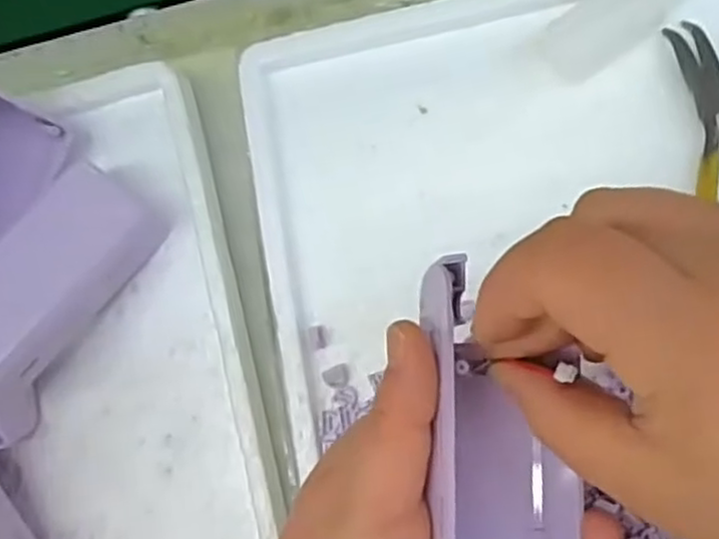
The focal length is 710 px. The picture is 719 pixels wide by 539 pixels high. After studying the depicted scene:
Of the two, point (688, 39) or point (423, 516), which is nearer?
point (423, 516)

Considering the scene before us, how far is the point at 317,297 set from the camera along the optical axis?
1.036ft

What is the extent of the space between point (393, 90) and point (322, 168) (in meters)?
0.05

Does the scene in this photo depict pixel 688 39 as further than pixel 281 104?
No

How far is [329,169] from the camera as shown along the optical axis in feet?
1.07

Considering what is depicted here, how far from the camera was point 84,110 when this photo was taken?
352 mm

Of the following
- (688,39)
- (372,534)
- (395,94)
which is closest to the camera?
(372,534)

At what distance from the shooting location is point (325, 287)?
31.6 cm

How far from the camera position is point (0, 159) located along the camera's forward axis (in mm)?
331

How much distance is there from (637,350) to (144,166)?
26.2 cm

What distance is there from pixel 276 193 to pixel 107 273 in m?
0.08

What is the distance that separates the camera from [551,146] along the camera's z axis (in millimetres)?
303

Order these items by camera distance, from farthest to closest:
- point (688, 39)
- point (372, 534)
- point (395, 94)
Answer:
point (395, 94)
point (688, 39)
point (372, 534)

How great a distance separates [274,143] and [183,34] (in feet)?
0.28

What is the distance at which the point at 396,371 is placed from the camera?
0.645ft

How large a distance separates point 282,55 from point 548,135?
0.410 ft

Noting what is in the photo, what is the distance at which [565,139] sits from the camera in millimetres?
302

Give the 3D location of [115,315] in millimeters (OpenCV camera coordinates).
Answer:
(-111, 23, 338)

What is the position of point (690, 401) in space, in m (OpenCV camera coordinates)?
(0.067, 0.026, 0.134)

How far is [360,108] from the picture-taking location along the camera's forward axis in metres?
0.33

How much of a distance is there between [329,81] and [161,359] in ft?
0.48

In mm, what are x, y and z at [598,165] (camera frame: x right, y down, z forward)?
(101, -43, 297)

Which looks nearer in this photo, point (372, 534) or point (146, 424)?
point (372, 534)
